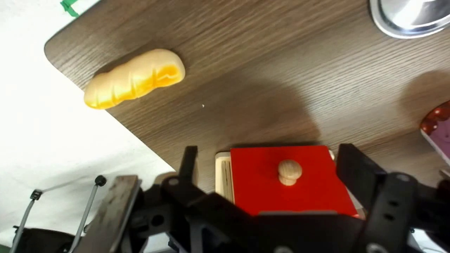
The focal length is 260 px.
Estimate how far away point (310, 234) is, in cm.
8.5
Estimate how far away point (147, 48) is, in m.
0.240
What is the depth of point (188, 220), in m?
0.096
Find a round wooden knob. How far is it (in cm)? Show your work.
Position in the image: (289, 168)
Edges: (290, 160), (290, 185)
Size in the image = 185 − 160 = 25 px
Physical size ≈ 2.7 cm
Depth = focal length × physical size ÷ size in the image = 260 × 2.7 ÷ 25 = 28.1 cm
